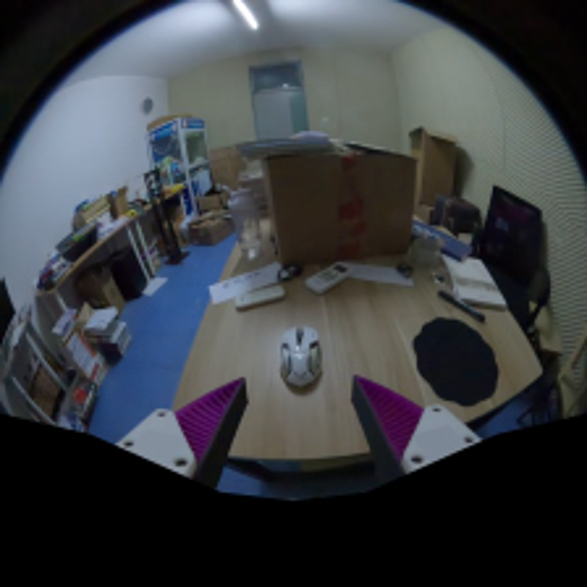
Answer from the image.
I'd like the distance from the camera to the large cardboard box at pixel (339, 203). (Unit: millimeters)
roughly 552 millimeters
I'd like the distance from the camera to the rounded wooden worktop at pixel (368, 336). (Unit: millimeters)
roughly 425 millimeters
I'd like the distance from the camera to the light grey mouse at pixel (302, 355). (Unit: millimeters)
roughly 358 millimeters
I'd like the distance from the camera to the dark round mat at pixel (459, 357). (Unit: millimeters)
roughly 343 millimeters
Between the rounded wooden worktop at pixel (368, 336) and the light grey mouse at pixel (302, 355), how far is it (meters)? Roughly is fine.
roughly 0.15 meters
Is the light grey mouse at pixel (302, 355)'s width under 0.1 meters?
yes
